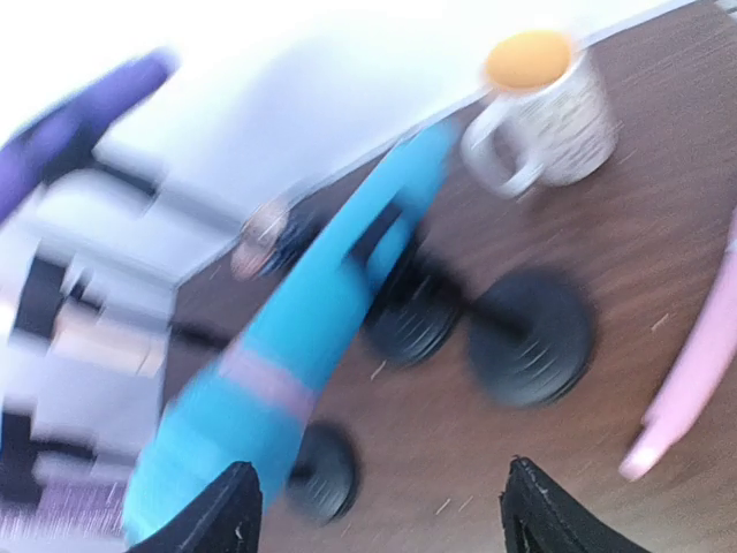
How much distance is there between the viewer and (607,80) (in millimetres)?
322

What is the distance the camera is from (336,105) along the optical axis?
1.619 feet

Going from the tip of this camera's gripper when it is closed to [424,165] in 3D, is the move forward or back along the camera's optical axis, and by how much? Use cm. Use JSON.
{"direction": "forward", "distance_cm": 7.8}

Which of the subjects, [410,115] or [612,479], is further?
[410,115]

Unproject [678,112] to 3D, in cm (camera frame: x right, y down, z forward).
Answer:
(28.0, -14.9, 26.2)

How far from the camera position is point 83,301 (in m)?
0.279

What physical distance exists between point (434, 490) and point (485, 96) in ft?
1.420

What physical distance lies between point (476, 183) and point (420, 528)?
34.0cm

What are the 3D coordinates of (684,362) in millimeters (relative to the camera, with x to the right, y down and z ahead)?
(207, 59, 199)

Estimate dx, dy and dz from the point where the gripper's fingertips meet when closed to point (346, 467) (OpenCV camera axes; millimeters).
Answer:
(-29, 133, 257)

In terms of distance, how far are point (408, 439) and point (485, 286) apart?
157 millimetres

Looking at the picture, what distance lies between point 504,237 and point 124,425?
0.800m

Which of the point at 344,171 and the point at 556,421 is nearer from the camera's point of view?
the point at 556,421

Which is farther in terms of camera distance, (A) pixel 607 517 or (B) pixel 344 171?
(B) pixel 344 171

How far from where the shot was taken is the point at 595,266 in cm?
28.2

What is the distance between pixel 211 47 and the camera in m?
0.398

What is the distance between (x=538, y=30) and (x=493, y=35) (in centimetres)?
15.5

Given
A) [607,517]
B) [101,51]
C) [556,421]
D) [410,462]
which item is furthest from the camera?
[101,51]

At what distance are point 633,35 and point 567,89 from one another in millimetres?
224

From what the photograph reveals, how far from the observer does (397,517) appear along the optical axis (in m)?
0.310

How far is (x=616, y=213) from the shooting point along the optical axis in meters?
0.282

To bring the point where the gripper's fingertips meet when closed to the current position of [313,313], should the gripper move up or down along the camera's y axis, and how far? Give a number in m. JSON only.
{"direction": "up", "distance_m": 0.042}

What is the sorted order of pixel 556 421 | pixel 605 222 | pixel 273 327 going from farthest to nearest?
pixel 605 222 > pixel 556 421 > pixel 273 327

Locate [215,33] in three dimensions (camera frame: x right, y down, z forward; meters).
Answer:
(-0.189, -0.287, 0.381)

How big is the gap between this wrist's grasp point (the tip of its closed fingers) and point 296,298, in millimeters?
62

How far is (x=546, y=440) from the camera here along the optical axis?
25.9cm

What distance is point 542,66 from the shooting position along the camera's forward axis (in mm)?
274
